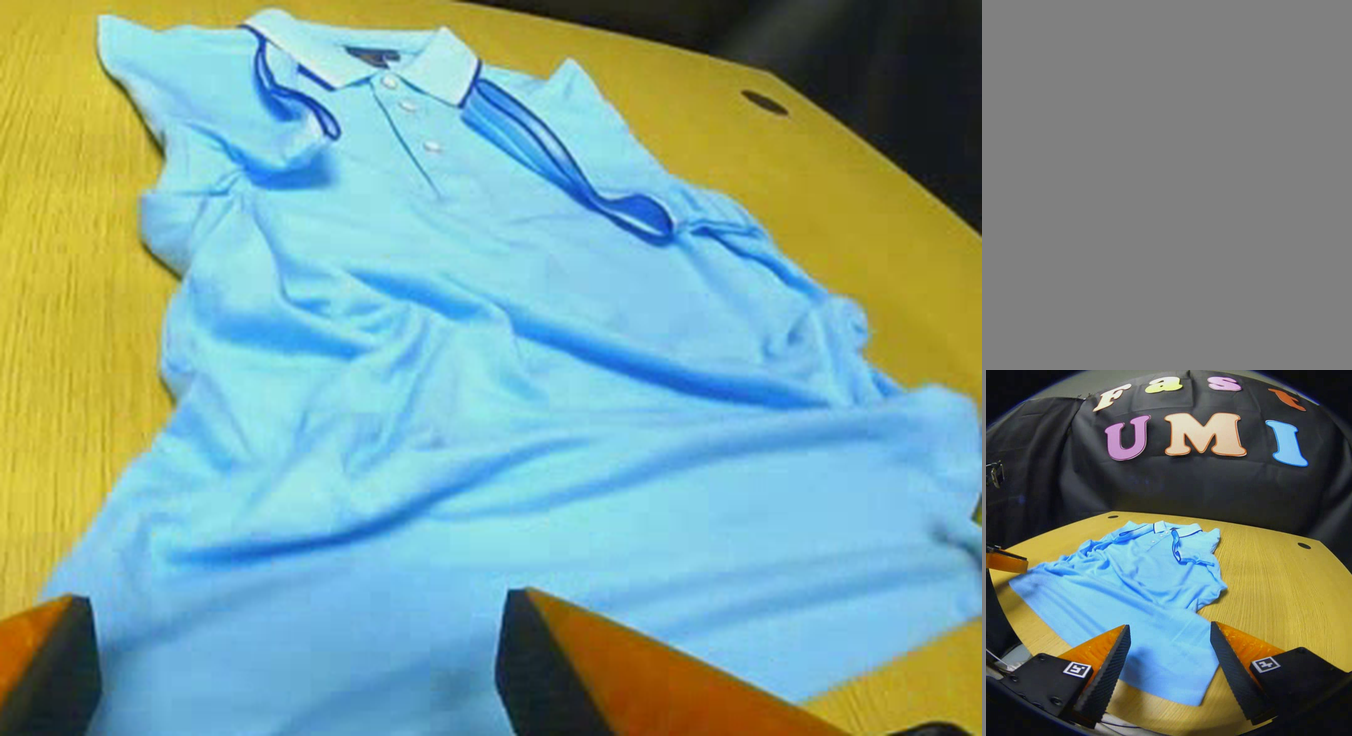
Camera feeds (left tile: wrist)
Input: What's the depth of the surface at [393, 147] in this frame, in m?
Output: 0.401 m
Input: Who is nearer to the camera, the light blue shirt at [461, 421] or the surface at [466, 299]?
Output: the light blue shirt at [461, 421]
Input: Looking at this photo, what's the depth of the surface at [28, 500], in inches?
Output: 7.0 in
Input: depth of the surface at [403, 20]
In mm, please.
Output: 599 mm
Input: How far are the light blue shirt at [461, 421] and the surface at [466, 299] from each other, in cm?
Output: 6.2 cm
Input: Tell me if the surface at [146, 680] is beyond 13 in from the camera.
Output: no
